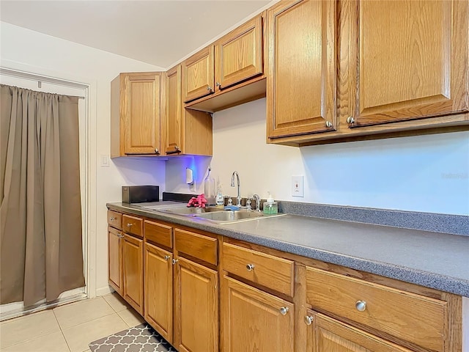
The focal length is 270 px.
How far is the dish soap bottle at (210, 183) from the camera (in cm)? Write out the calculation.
Edges: (209, 166), (209, 205)
Physical size ~ 33.3 cm
Apparent size = 205 - 166 = 39 px
Distance from the camera = focal length * physical size / apparent size = 270 * 33.3 / 39 = 230.5 cm
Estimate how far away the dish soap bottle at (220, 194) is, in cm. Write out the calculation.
Edges: (218, 180), (218, 205)
Physical size ~ 20.2 cm
Apparent size = 205 - 180 = 25 px
Distance from the camera = focal length * physical size / apparent size = 270 * 20.2 / 25 = 218.2 cm
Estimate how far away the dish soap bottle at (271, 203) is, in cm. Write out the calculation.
Edges: (270, 192), (270, 214)
Physical size ~ 14.1 cm
Apparent size = 214 - 192 = 22 px
Distance from the camera = focal length * physical size / apparent size = 270 * 14.1 / 22 = 173.0 cm
